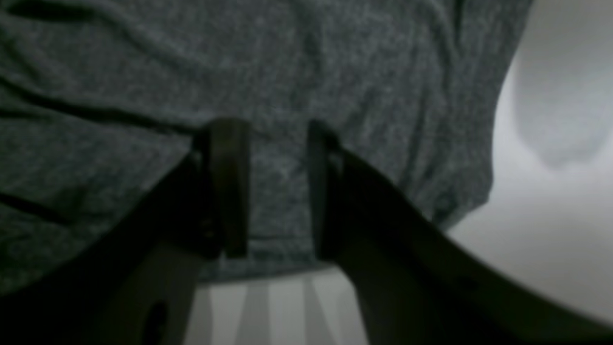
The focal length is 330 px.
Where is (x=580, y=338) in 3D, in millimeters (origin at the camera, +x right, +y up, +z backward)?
(36, -22, -47)

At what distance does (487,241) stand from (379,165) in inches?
3.09

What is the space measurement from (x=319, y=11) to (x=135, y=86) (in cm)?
12.0

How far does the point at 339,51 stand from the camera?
0.206 metres

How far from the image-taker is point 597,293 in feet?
0.718

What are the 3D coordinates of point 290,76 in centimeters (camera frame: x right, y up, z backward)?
(-1.0, 5.7, -20.0)

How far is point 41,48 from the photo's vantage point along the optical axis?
0.579 feet

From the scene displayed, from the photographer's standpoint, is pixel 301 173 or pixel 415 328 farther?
pixel 301 173

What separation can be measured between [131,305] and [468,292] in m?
0.056

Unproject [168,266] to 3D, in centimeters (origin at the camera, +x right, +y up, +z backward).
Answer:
(-3.0, -2.0, -7.0)

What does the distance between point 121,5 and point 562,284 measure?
0.312m

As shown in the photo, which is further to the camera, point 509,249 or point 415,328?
point 509,249

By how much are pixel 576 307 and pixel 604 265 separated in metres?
0.033

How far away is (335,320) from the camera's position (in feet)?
0.611

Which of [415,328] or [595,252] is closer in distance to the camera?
[415,328]

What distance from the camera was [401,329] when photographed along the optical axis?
0.067 meters

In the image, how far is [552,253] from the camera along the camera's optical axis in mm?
216

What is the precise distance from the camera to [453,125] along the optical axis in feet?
0.686

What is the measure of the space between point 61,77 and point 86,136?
4.2 centimetres

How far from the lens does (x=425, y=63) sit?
214 millimetres

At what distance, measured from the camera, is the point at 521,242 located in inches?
8.37
